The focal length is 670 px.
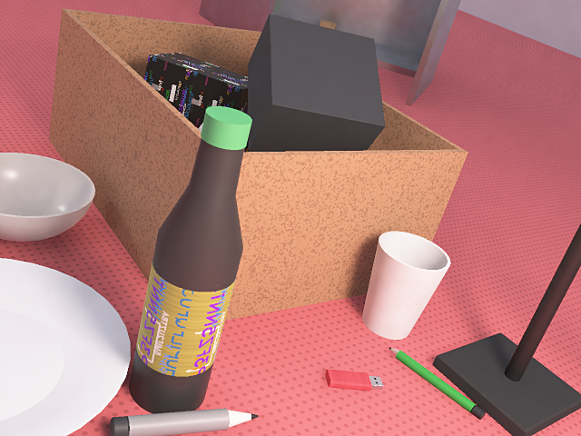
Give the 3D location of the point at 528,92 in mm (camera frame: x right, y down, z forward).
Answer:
(709, -374, 1980)

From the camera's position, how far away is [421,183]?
26.74 inches

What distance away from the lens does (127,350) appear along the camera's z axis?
1.699ft

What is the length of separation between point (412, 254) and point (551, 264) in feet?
1.107

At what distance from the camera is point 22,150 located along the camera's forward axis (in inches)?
32.20

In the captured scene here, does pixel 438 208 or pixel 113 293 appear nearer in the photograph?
pixel 113 293

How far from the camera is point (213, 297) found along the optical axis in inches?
17.92

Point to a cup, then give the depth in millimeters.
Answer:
(402, 282), 624 millimeters

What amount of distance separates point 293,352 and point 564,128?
1.320 m

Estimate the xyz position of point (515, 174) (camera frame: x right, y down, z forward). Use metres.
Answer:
(0.418, -0.080, 1.237)

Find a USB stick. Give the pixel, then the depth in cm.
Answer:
(352, 381), 57.7 cm

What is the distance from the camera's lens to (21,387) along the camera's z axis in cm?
48.1

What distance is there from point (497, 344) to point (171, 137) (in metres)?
0.383

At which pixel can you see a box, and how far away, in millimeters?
(312,89), 654 millimeters

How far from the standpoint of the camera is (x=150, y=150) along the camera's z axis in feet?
2.031

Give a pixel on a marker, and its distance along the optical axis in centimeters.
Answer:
(177, 422), 47.6 centimeters

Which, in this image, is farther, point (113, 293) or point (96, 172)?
point (96, 172)

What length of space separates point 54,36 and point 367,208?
0.871 meters

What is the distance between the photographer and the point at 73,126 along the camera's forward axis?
2.569 feet

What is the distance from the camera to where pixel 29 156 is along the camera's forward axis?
70.6cm

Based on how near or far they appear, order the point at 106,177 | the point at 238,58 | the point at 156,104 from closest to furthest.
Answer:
1. the point at 156,104
2. the point at 106,177
3. the point at 238,58
